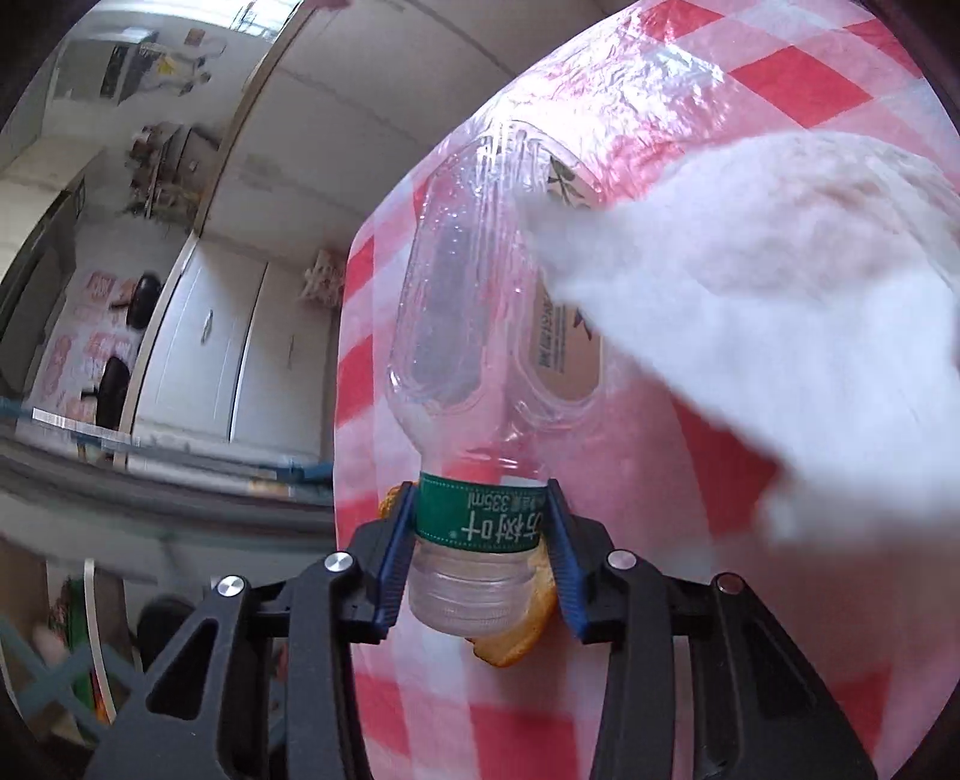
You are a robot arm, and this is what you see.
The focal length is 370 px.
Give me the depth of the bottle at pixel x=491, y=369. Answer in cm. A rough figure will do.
The depth is 10 cm.

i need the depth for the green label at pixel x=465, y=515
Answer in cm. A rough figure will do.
It's 10 cm away.

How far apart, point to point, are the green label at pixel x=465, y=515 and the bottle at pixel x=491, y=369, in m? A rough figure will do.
0.04 m

